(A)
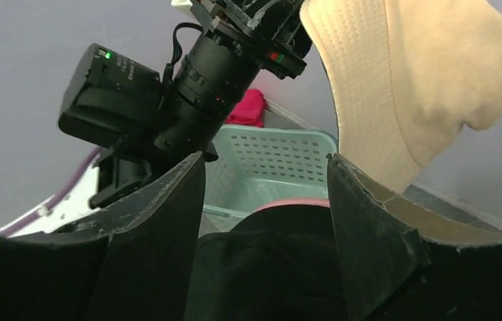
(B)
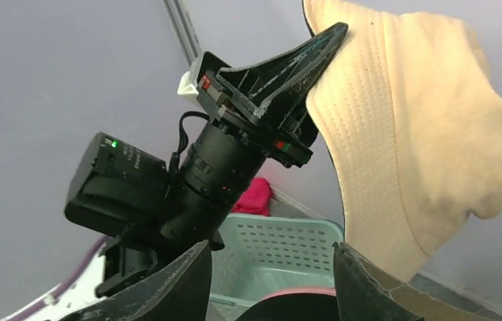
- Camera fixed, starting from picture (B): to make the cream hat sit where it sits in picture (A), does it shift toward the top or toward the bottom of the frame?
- toward the top
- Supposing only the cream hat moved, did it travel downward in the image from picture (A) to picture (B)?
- yes
